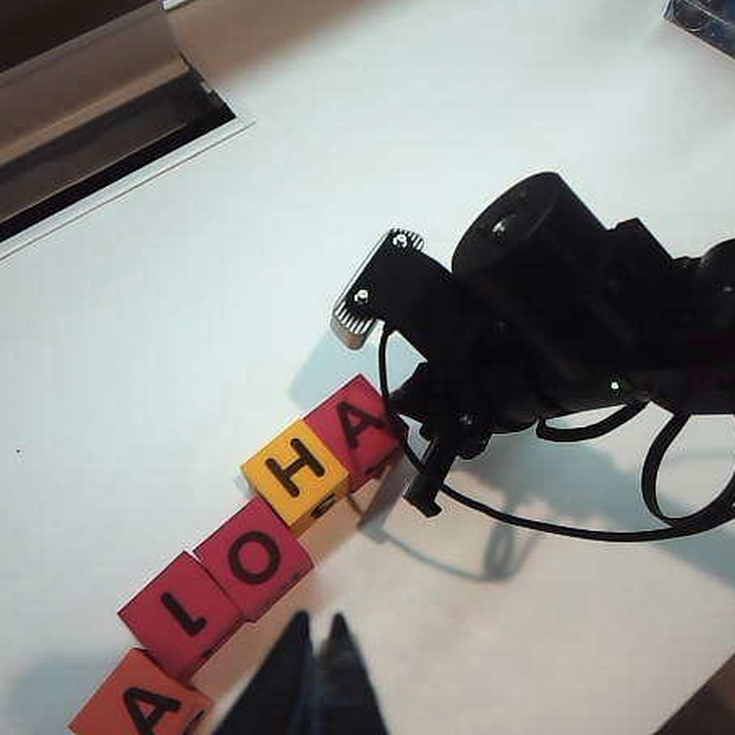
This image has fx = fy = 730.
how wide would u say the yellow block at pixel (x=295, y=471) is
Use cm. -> 5.0 cm
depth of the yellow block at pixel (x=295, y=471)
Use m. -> 0.472 m
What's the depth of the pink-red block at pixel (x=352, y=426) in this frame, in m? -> 0.484 m
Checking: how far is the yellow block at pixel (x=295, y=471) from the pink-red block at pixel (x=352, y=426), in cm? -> 4.7 cm
